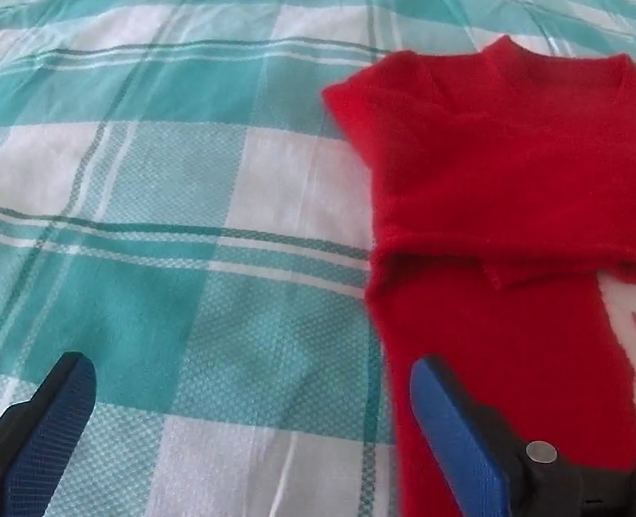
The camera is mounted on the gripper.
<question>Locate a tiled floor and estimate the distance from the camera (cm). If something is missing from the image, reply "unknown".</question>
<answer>unknown</answer>
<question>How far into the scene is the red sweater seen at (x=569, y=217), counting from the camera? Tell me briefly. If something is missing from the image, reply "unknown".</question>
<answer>21.6 cm from the camera.</answer>
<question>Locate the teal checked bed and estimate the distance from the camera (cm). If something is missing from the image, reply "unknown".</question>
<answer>(x=123, y=159), 23.9 cm</answer>
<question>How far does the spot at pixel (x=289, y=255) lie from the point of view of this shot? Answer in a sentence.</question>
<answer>I'd estimate 21.1 cm.</answer>
